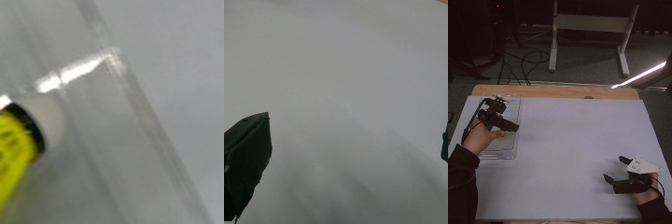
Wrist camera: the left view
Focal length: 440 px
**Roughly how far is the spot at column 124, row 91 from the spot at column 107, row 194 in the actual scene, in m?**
0.050 metres

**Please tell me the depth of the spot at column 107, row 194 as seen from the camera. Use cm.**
19.9 centimetres

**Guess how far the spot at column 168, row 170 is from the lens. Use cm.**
20.7 centimetres

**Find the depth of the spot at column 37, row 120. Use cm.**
17.2 centimetres

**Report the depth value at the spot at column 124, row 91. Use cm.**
21.5 centimetres

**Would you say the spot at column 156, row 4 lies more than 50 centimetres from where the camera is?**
No

